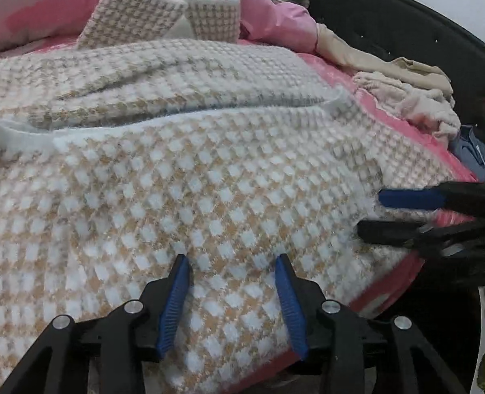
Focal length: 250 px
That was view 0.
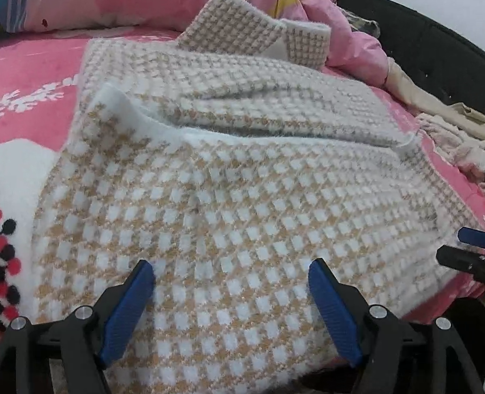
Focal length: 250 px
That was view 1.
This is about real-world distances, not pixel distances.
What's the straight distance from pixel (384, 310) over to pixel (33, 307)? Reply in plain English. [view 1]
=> They're about 0.158 m apart.
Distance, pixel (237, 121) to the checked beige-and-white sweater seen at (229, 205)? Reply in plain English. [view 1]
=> Around 0.073 m.
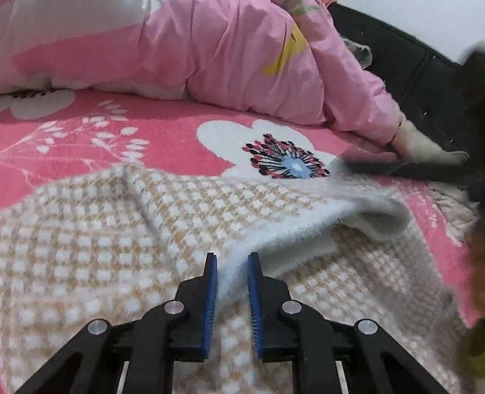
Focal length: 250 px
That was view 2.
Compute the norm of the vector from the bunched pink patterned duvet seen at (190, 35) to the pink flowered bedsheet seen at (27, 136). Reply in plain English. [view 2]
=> ~0.234 m
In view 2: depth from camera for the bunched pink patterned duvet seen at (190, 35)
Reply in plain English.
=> 0.264 m.
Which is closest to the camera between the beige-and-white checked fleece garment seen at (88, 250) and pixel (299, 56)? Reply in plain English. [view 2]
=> Should be the beige-and-white checked fleece garment seen at (88, 250).
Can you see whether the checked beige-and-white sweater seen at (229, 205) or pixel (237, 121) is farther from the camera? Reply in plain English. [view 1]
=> Farther: pixel (237, 121)
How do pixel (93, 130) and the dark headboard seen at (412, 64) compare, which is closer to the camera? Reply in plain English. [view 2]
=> Pixel (93, 130), by the look of it.
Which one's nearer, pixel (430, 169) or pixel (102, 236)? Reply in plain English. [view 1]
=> pixel (102, 236)
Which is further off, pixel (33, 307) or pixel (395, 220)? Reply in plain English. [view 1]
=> The farther one is pixel (395, 220).
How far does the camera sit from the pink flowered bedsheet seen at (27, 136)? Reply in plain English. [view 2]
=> Its depth is about 0.200 m.
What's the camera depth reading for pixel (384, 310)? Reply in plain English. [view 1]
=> About 0.073 m.
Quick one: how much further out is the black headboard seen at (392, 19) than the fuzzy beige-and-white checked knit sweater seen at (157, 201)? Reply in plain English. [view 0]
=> Roughly 0.523 m farther from the camera.
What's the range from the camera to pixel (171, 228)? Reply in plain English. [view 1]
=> It's about 0.128 m away.
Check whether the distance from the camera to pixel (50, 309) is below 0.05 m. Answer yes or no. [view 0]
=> no
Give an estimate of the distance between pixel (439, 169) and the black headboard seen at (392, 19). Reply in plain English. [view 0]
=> Roughly 0.850 m in a straight line.
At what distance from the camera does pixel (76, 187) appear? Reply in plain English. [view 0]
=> Maybe 0.108 m.
